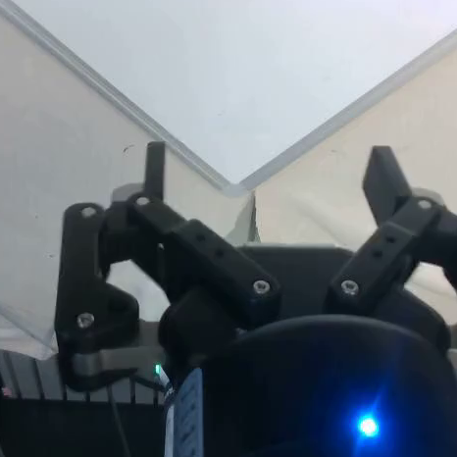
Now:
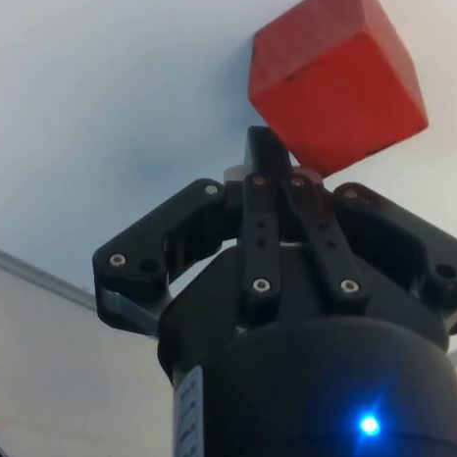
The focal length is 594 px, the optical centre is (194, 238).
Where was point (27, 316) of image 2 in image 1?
[12, 77]
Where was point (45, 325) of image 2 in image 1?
[24, 88]
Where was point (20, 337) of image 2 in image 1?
[0, 102]
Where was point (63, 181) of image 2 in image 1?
out of view
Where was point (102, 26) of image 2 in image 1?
out of view
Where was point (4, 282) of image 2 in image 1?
[0, 38]
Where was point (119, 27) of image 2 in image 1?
out of view
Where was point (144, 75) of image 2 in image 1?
out of view
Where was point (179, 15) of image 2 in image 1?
out of view
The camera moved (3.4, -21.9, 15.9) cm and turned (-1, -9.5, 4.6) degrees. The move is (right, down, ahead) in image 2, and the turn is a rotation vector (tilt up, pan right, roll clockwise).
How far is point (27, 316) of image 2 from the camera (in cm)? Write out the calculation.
Match in image 1: (12, 77)
Lens distortion: small
Corrected for the turn = (12, 77) rotated by (1, 9.5, -4.6) degrees = (103, 83)
Shift in y = 83 − 316 = -233 px
Pixels from centre = 83 − 238 = -155 px
Depth = (focal length × move down − pixels from centre × move ahead) ÷ shift = (594 × (-21.9) − (-155) × 15.9) ÷ (-233) = (-13008.6 − (-2464.5)) ÷ (-233) = -10544.1 ÷ (-233) = 45.3 cm
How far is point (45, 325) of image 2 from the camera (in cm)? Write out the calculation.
Match in image 1: (24, 88)
Lens distortion: small
Corrected for the turn = (24, 88) rotated by (1, 9.5, -4.6) degrees = (115, 92)
Shift in y = 92 − 325 = -233 px
Pixels from centre = 92 − 238 = -146 px
Depth = (focal length × move down − pixels from centre × move ahead) ÷ shift = (594 × (-21.9) − (-146) × 15.9) ÷ (-233) = (-13008.6 − (-2321.4)) ÷ (-233) = -10687.2 ÷ (-233) = 45.9 cm
